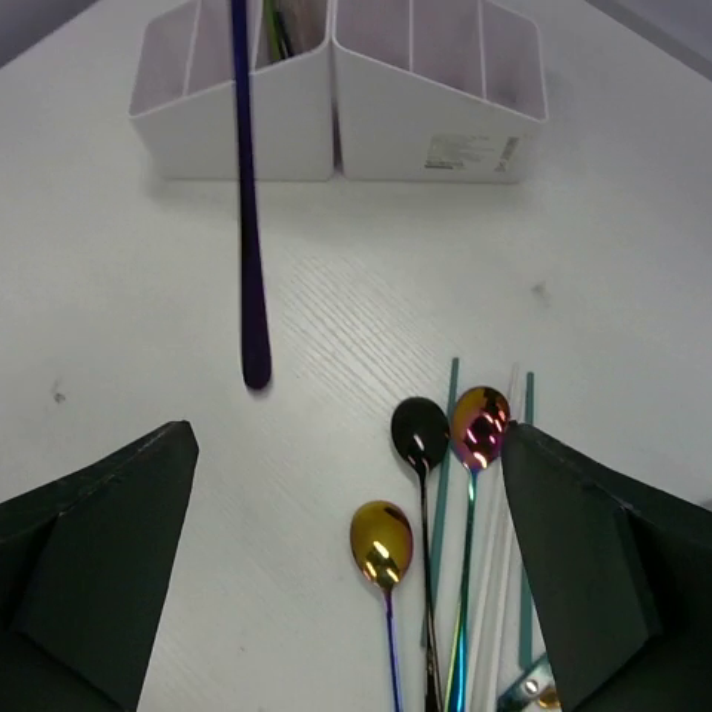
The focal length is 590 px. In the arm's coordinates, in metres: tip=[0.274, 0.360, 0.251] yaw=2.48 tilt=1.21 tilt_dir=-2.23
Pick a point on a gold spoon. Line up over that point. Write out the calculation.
Gold spoon: at (381, 534)
Where the gripper would land: (354, 516)
Offset right in the image ≈ 0.016 m
Offset up in the image ≈ -0.011 m
Image right, in the arm's axes = (cos(yaw), sin(yaw)) = (cos(2.48), sin(2.48)) = (-0.789, 0.614)
Image up, in the arm's axes = (-sin(yaw), cos(yaw)) = (-0.614, -0.789)
Move = offset right × image right + offset up × image up = 0.016 × (-0.789, 0.614) + (-0.011) × (-0.614, -0.789) = (-0.006, 0.019) m
Goal = tip + move = (0.274, 0.360) + (-0.006, 0.019) = (0.268, 0.379) m
Length of the move = √((-0.006)² + 0.019²) = 0.01992 m
Lined up to begin with (within 0.02 m)? 0.01992 < 0.02, so yes
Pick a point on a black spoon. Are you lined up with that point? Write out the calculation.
Black spoon: at (420, 423)
Where the gripper would land: (354, 516)
Offset right in the image ≈ 0.044 m
Offset up in the image ≈ 0.059 m
Image right, in the arm's axes = (cos(yaw), sin(yaw)) = (cos(2.48), sin(2.48)) = (-0.789, 0.614)
Image up, in the arm's axes = (-sin(yaw), cos(yaw)) = (-0.614, -0.789)
Move = offset right × image right + offset up × image up = 0.044 × (-0.789, 0.614) + 0.059 × (-0.614, -0.789) = (-0.071, -0.020) m
Goal = tip + move = (0.274, 0.360) + (-0.071, -0.020) = (0.203, 0.340) m
Length of the move = √((-0.071)² + (-0.020)²) = 0.074 m
Lined up (within 0.02 m)? 0.074 ≥ 0.02, so no
